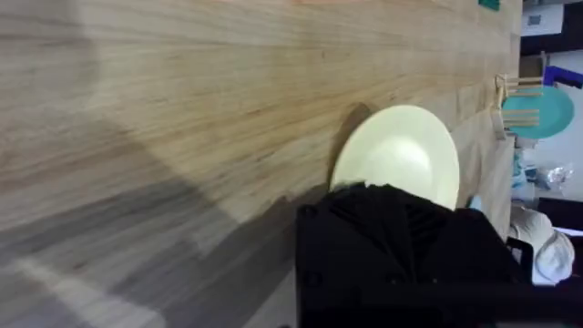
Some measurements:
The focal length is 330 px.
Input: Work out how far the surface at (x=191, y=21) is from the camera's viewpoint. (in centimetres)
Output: 11.8
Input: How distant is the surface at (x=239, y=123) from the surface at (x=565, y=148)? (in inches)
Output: 102.6
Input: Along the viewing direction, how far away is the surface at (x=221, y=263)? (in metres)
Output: 0.138
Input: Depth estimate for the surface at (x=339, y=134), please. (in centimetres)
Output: 19.9
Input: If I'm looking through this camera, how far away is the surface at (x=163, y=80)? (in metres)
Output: 0.112
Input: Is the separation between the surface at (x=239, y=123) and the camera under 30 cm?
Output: yep
